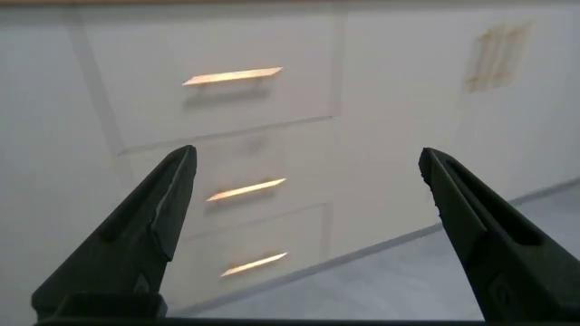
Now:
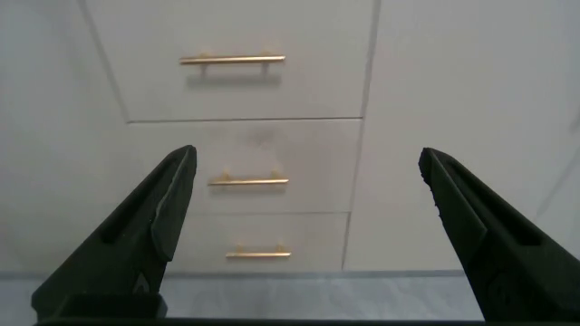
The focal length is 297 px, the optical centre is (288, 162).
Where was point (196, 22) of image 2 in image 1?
[198, 48]
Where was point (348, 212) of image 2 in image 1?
[324, 199]
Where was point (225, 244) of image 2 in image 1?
[218, 264]
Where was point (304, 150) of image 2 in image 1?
[288, 150]
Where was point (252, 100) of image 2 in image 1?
[245, 113]
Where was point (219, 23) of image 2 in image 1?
[219, 47]
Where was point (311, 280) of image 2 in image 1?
[299, 275]
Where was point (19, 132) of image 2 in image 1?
out of view
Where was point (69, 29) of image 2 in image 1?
[67, 65]
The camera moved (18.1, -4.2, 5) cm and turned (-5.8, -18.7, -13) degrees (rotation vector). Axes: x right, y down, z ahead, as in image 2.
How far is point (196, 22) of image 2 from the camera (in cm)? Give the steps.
Same point in image 1: (198, 48)
Lens distortion: small
Corrected for the turn = (198, 48) rotated by (5.8, 18.7, 13) degrees = (327, 9)
Parallax in x = 327 - 196 = 131 px
Pixels from centre = 327 - 288 = 39 px
Depth = (focal length · move right - pixels from centre · move ahead) / parallax = (297 · 18.1 - 39 · 5) / 131 = (5375.7 - 195) / 131 = 5180.7 / 131 = 39.5 cm
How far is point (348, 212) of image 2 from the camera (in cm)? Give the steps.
Same point in image 1: (324, 199)
Lens distortion: small
Corrected for the turn = (324, 199) rotated by (5.8, 18.7, 13) degrees = (422, 190)
Parallax in x = 422 - 348 = 74 px
Pixels from centre = 422 - 288 = 134 px
Depth = (focal length · move right - pixels from centre · move ahead) / parallax = (297 · 18.1 - 134 · 5) / 74 = (5375.7 - 670) / 74 = 4705.7 / 74 = 63.6 cm
